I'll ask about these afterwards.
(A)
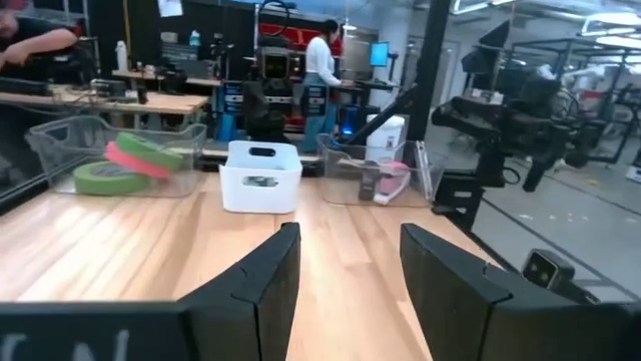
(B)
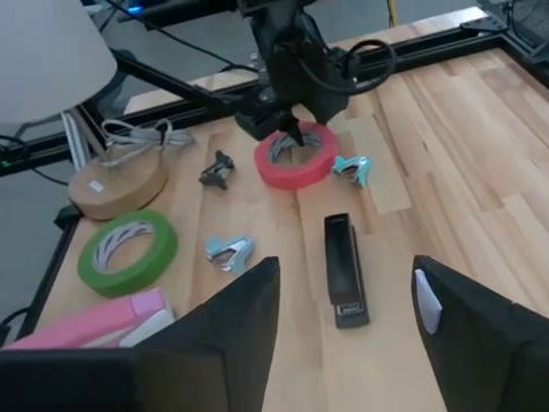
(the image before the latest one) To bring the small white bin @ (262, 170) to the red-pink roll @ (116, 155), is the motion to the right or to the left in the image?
left
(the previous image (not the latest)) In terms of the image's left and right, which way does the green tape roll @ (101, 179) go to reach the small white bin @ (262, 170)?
right
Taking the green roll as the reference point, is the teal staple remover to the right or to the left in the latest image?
right
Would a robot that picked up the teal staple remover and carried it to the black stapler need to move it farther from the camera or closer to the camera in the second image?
closer
